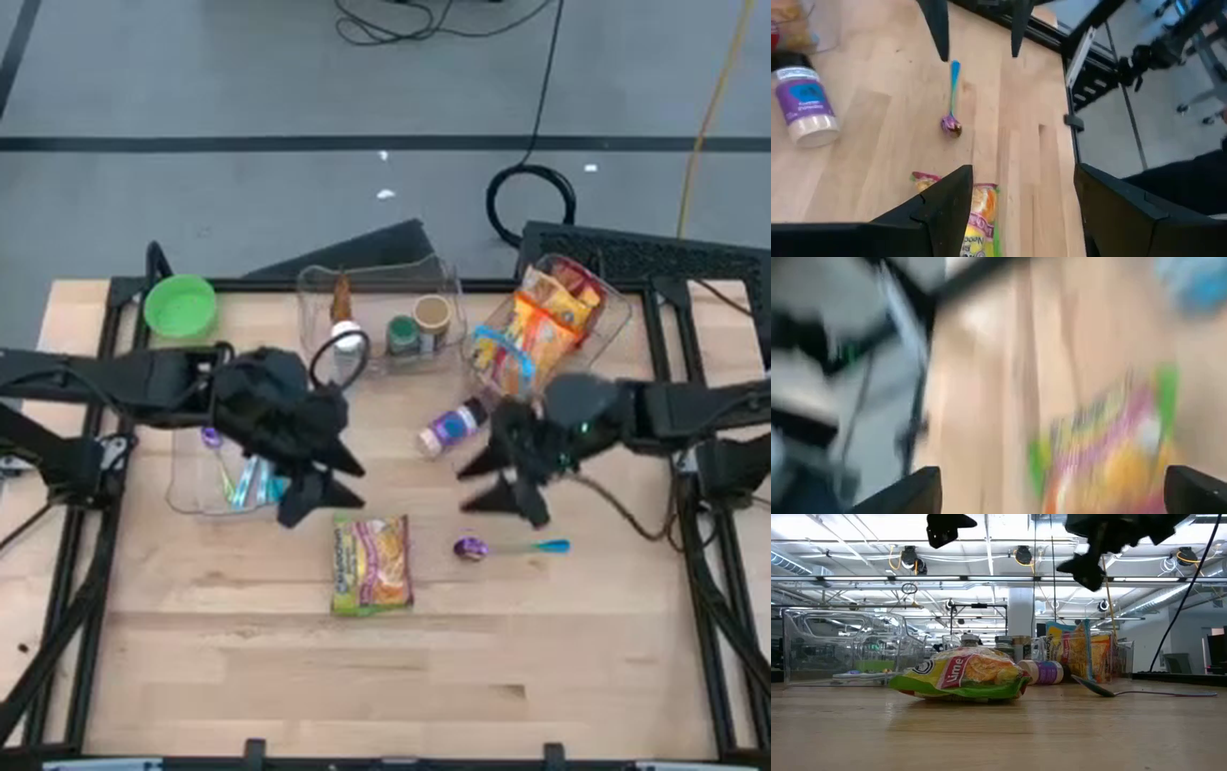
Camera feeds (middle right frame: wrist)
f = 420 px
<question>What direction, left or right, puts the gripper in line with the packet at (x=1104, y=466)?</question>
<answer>right</answer>
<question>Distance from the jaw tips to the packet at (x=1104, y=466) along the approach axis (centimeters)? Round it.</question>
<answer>16</answer>
